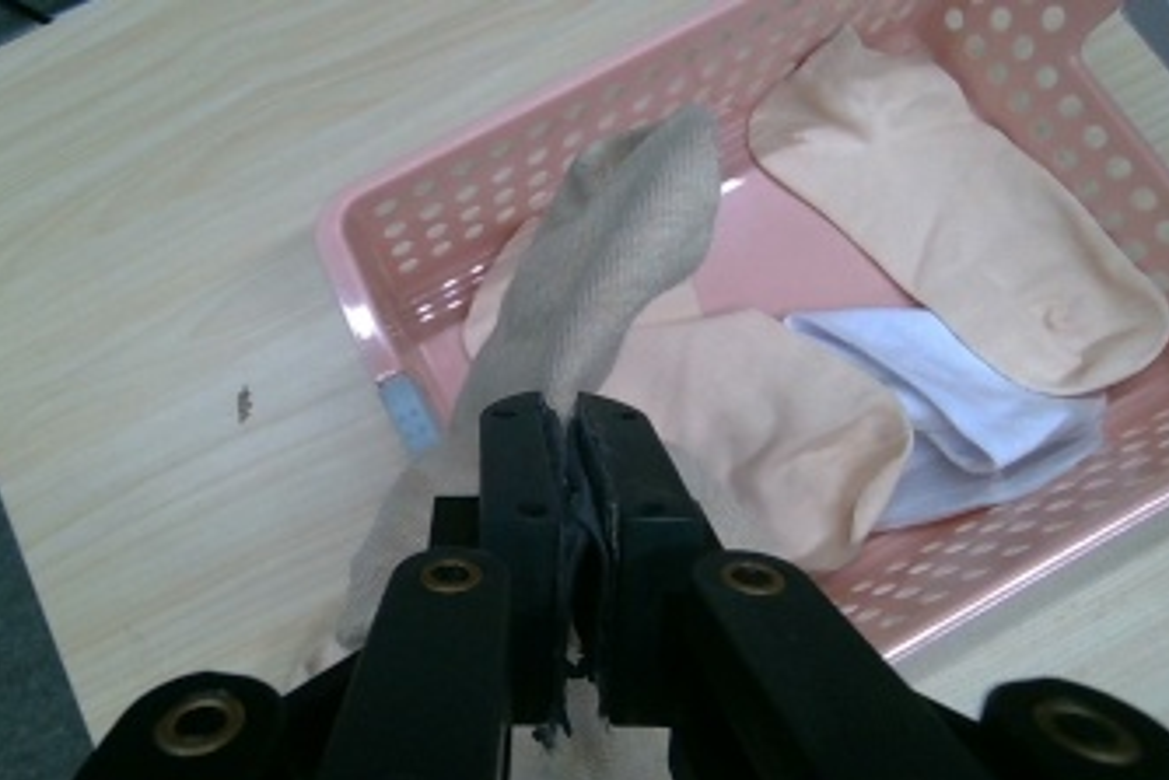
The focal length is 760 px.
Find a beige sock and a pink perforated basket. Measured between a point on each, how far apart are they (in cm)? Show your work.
Beige sock: at (873, 141), depth ≈ 32.8 cm
Pink perforated basket: at (414, 232), depth ≈ 28.9 cm
Offset in the image plane ≈ 20.1 cm
Depth offset = 32.8 − 28.9 = 3.9 cm
Total distance = √(offset in the image plane² + depth offset²) = √(20.1² + 3.9²) = 20.5 cm
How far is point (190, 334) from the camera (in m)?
0.334
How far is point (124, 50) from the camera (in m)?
0.361
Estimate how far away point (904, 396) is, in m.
0.284
